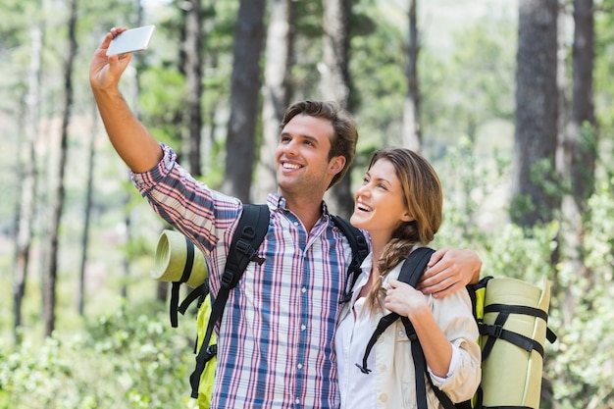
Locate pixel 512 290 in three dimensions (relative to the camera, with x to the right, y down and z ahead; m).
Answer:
(0.75, 0.31, 2.73)

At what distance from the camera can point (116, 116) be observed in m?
2.32

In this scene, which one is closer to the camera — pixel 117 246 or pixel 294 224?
pixel 294 224

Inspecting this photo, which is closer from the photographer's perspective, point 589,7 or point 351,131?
point 351,131

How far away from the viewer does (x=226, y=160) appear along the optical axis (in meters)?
9.57

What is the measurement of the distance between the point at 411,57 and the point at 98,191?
50.8 m

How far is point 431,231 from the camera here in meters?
2.80

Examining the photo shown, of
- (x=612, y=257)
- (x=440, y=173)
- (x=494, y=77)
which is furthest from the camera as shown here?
(x=494, y=77)

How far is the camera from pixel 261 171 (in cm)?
914

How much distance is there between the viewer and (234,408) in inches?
105

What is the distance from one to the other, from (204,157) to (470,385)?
27424 millimetres

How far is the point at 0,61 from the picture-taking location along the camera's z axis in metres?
30.5

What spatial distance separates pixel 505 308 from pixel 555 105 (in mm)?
5313

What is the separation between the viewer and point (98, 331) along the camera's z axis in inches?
487

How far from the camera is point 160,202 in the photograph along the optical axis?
2549 mm

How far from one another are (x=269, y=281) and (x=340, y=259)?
1.12 ft

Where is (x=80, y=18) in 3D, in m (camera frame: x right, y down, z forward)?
(-5.93, -4.88, 19.66)

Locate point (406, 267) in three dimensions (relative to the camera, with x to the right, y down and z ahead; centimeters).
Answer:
(35, 22, 263)

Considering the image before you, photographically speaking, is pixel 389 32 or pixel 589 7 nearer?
pixel 589 7

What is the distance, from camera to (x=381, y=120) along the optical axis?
1385 inches

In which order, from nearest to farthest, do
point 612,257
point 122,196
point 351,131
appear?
point 351,131 < point 612,257 < point 122,196

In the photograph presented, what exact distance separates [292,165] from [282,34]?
6.94 metres

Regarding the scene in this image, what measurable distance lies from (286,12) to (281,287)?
24.2 feet
